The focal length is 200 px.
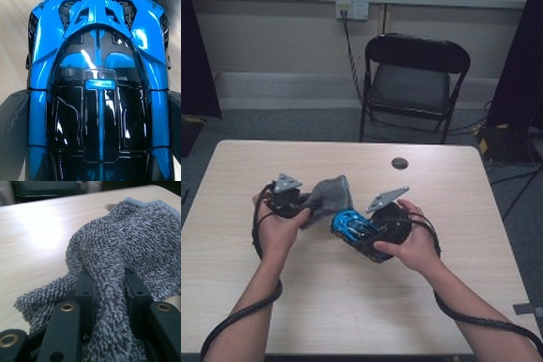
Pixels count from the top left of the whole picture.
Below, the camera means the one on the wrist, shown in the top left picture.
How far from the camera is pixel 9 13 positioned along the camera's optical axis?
23.4cm

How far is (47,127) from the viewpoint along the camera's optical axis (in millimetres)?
78

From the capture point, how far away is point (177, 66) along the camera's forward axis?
0.659 feet

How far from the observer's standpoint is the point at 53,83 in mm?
80

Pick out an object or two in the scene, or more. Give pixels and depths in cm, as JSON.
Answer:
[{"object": "blue toy car", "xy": [97, 91], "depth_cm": 7.8}]

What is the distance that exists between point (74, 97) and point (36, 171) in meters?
0.031

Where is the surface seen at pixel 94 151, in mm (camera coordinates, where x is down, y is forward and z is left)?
(23, 76, -1)

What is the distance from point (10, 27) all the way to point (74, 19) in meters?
0.167

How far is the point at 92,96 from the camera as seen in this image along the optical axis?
78 millimetres

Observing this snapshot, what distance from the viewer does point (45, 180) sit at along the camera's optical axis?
75 mm

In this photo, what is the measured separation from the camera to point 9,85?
0.194 metres

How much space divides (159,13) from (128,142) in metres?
0.055

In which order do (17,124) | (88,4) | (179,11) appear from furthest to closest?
(179,11), (88,4), (17,124)

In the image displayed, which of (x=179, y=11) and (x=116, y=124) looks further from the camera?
(x=179, y=11)

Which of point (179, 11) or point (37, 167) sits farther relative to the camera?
point (179, 11)

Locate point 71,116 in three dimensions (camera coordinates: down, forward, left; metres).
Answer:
(0.010, 0.077, 0.007)

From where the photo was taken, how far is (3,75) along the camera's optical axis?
7.83 inches
